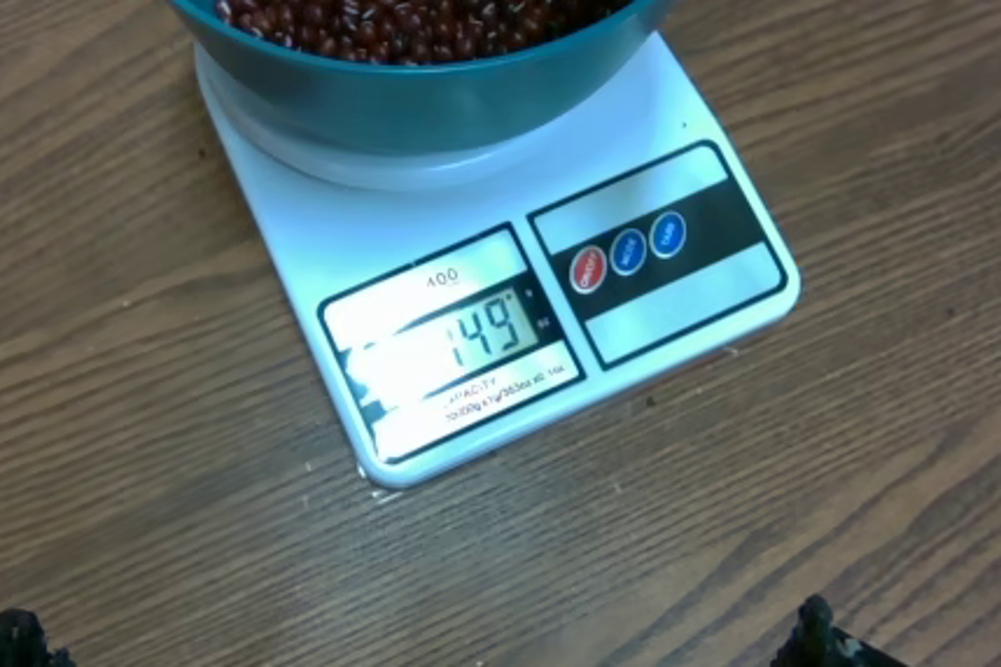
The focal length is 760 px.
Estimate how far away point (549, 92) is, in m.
0.19
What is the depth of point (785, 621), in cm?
22.6
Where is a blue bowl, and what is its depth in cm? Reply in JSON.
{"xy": [372, 108], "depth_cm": 18.1}
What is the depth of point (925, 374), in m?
0.24
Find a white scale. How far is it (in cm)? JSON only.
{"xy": [519, 271], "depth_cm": 23.9}
